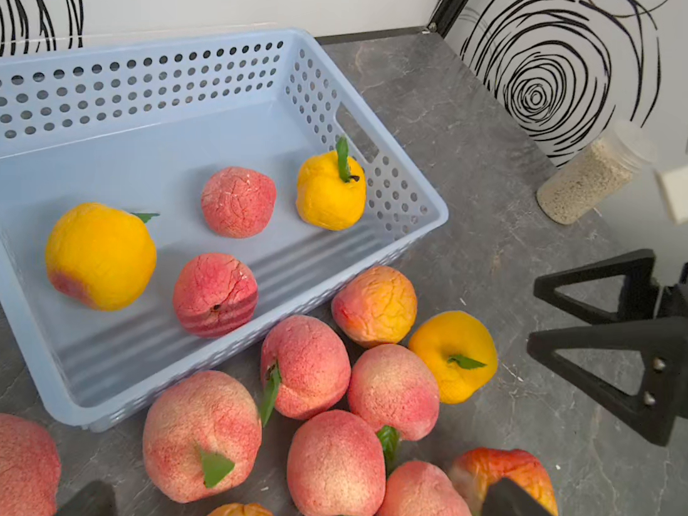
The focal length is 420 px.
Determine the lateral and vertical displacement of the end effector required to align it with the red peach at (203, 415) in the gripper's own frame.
Shift 56mm left and 102mm down.

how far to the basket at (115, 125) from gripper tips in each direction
172mm left, 13mm up and 347mm forward.

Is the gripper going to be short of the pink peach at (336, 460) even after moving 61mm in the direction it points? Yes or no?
Yes

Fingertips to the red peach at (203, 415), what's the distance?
167mm, roughly.

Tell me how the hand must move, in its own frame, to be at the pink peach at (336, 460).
You'd move 24mm right, 133mm down and 117mm forward.

